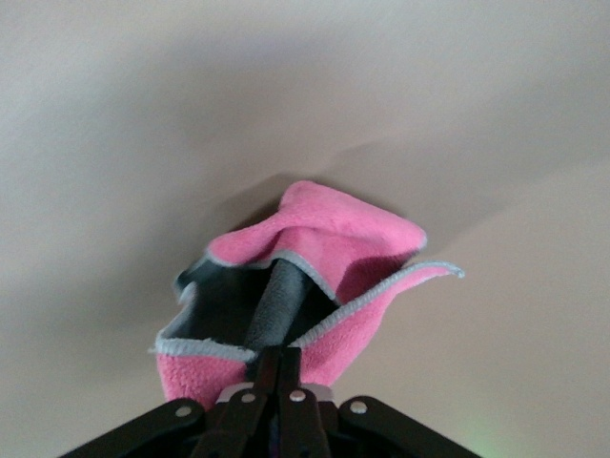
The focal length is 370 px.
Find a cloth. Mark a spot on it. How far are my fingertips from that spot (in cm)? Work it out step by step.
Where the fingertips would meet: at (282, 365), depth ≈ 16.4 cm
Cloth: at (308, 279), depth ≈ 20.4 cm
Forward = object depth − fingertip depth = 20.4 − 16.4 = 4.0 cm
Right of the fingertips ≈ 1.1 cm
Down from the fingertips ≈ -3.3 cm
Total distance = √(forward² + right² + down²) = √(4.0² + 1.1² + (-3.3)²) = 5.3 cm
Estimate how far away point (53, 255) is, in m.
0.277
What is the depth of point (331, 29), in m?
0.204
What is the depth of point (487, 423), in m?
0.392
